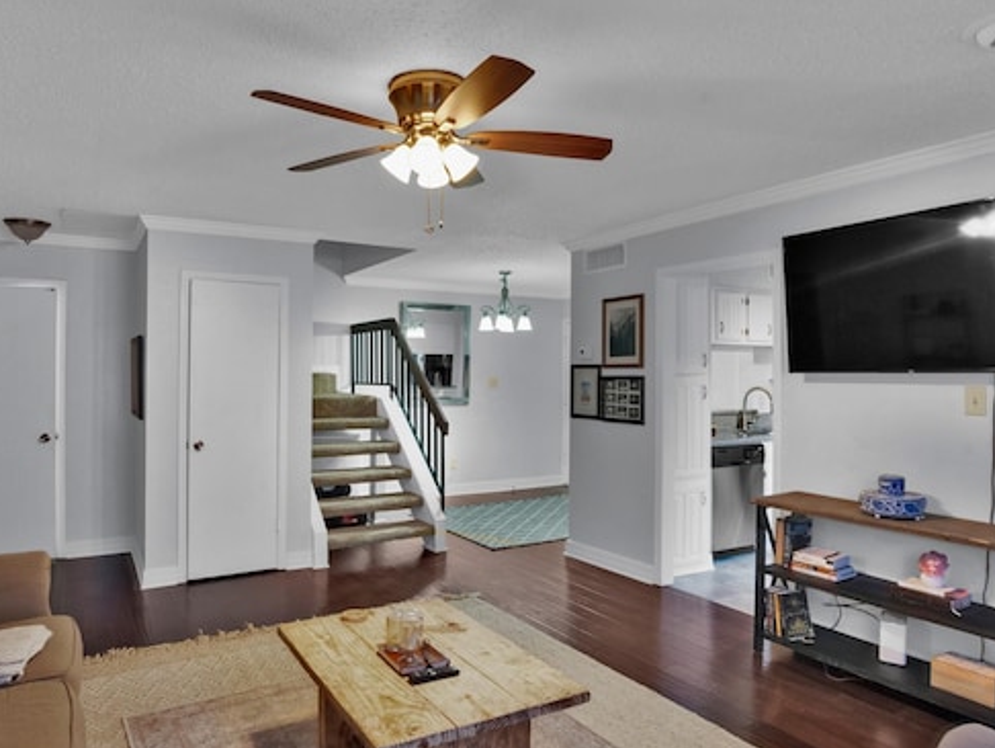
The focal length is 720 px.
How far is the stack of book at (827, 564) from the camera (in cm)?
335.9
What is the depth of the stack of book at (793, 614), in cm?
349.6
